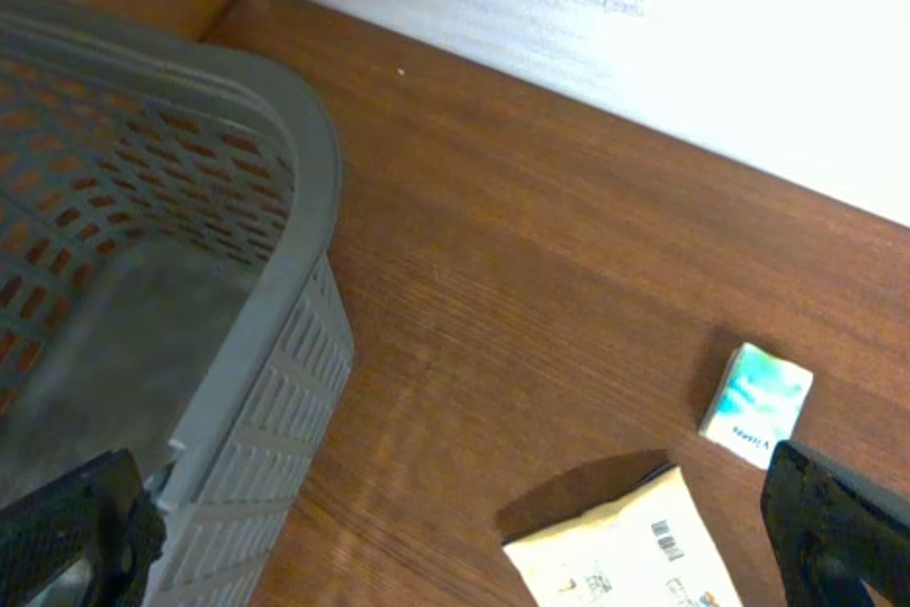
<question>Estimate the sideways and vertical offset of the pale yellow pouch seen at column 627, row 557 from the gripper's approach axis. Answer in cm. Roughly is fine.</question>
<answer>11 cm right / 29 cm down.</answer>
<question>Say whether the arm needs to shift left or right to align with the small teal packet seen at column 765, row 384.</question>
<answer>Right.</answer>
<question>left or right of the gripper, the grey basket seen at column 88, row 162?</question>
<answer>Left.</answer>
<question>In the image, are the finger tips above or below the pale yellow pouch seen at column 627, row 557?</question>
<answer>Above.</answer>
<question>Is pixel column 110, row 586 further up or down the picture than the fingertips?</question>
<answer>Down.</answer>
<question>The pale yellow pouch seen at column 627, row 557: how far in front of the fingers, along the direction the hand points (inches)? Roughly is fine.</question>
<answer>9 in.</answer>
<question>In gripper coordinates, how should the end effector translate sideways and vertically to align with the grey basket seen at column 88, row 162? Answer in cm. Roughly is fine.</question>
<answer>26 cm left / 6 cm down.</answer>
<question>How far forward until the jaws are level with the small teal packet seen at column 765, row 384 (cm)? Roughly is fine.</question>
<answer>30 cm.</answer>
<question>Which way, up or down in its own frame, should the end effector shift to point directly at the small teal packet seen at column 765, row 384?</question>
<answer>Down.</answer>
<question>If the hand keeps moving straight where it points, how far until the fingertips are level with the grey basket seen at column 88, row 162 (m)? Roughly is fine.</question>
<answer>0.34 m.</answer>
